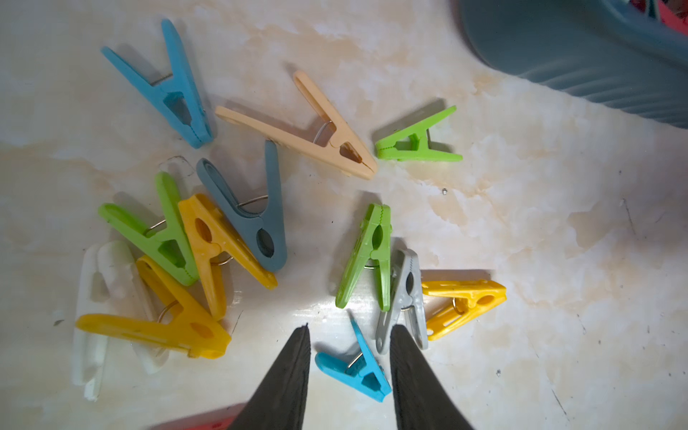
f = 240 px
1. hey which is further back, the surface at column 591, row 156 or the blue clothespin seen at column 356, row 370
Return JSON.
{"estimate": "surface at column 591, row 156"}
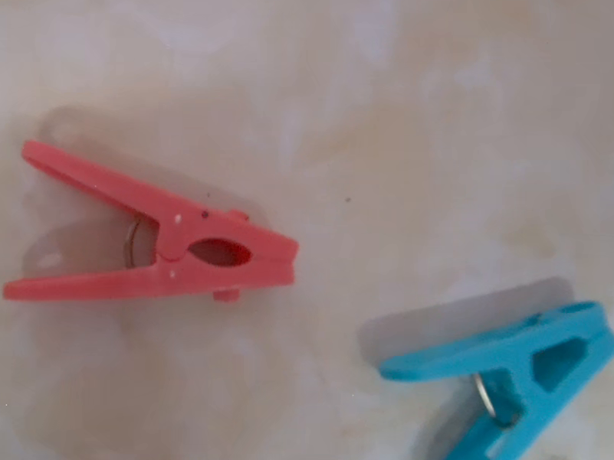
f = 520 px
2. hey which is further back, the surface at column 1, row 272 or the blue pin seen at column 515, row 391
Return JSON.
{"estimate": "blue pin seen at column 515, row 391"}
